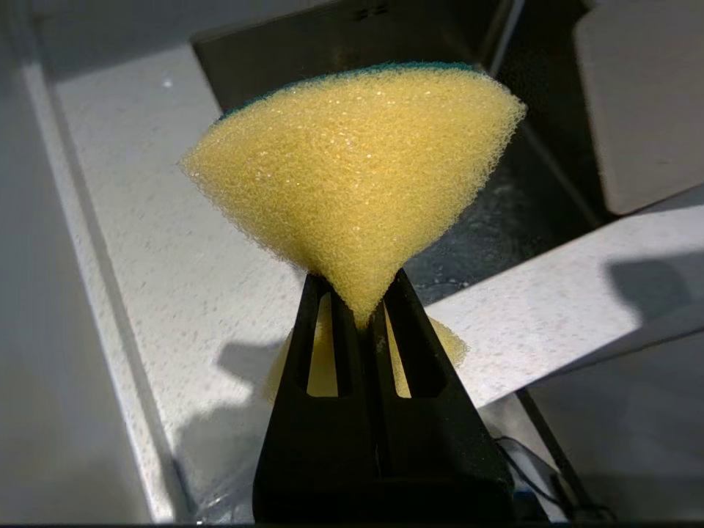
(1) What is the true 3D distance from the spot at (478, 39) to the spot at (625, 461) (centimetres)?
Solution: Looks like 79.7cm.
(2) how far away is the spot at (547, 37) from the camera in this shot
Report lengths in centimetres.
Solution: About 73.1cm from the camera.
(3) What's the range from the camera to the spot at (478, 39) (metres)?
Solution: 0.795m.
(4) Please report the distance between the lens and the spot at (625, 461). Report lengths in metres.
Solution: Around 0.908m.
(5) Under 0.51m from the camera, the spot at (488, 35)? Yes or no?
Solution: No
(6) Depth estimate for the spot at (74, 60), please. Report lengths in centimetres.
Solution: About 53.8cm from the camera.
